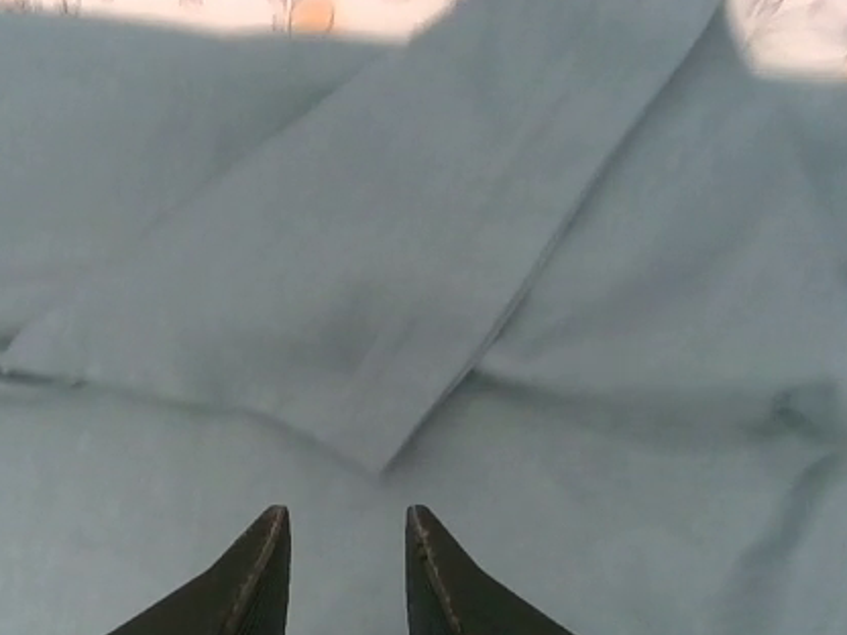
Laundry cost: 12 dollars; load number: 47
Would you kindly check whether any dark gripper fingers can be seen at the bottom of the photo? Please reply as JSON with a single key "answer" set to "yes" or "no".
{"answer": "yes"}
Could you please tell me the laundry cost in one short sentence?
The laundry cost is 12 dollars.
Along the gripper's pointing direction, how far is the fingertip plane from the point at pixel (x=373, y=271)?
9.8cm forward.
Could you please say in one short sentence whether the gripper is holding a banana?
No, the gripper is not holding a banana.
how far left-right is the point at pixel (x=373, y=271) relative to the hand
Something like 0.7cm to the right.
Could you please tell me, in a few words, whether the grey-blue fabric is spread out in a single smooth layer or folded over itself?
Folded over itself
